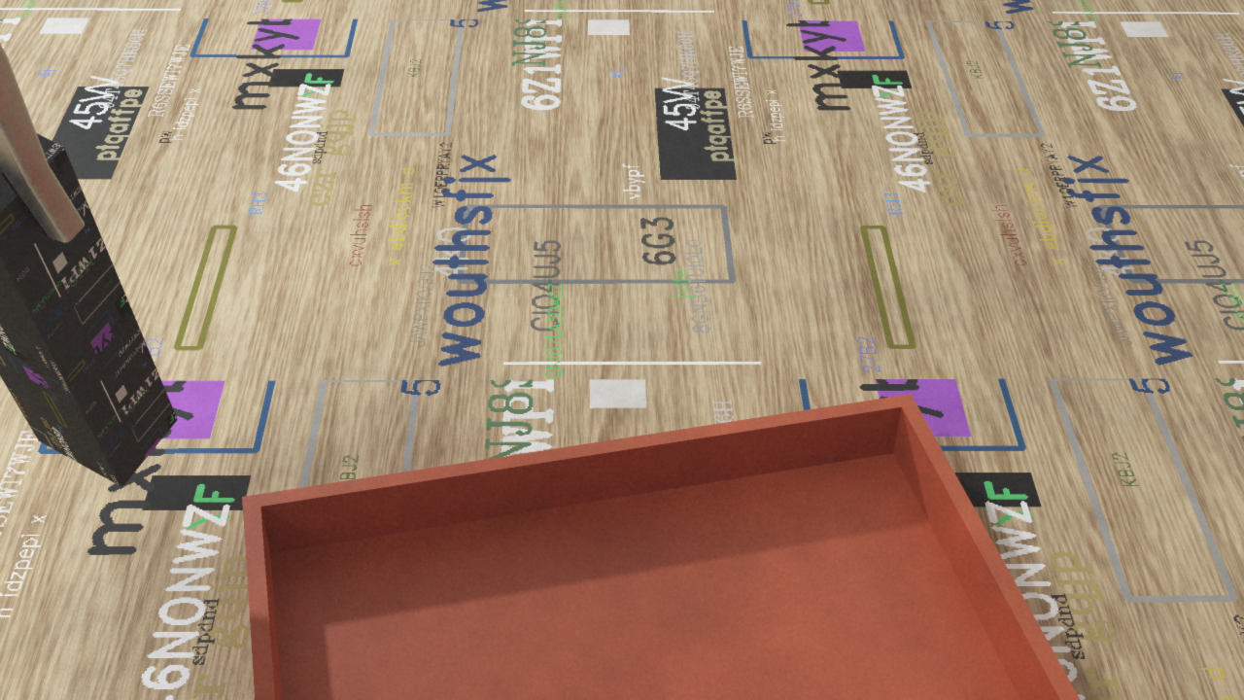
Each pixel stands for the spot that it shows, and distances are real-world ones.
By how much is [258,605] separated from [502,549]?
116mm

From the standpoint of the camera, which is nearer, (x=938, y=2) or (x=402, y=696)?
(x=402, y=696)

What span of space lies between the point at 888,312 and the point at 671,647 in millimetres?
261

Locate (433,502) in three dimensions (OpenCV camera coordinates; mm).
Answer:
(-85, 69, 687)

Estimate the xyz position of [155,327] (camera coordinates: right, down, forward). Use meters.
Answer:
(-0.248, -0.012, 0.806)

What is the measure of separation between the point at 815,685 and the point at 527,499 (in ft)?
0.518

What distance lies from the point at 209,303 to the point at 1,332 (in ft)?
0.928

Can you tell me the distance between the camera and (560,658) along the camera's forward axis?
64.2cm

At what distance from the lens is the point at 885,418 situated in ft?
2.363

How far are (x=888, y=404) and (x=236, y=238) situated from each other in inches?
15.21

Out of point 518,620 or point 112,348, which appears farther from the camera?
point 518,620

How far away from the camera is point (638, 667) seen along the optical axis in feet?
2.097

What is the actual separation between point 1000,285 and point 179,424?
1.459ft

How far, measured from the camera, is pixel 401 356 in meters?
0.791

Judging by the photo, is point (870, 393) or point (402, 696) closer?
point (402, 696)

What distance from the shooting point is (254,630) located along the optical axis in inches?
24.11

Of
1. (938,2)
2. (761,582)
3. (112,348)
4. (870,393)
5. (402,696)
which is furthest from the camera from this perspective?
(938,2)

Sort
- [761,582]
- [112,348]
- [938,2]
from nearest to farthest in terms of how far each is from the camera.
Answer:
[112,348]
[761,582]
[938,2]

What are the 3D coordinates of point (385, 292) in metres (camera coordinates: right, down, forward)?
(-0.129, -0.032, 0.831)

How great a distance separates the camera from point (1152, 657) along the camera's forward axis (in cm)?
65.1

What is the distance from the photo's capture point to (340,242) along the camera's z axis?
864mm

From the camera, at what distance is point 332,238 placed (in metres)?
0.867

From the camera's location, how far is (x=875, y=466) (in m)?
0.731
